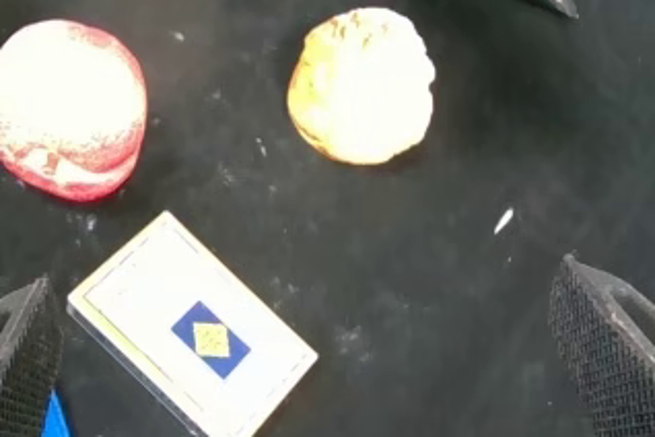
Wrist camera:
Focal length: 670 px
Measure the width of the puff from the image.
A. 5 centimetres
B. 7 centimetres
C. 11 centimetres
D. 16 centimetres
B.
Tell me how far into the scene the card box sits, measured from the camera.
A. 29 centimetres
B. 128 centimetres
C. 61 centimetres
A.
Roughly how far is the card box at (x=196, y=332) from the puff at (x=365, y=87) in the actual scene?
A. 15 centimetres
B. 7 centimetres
A.
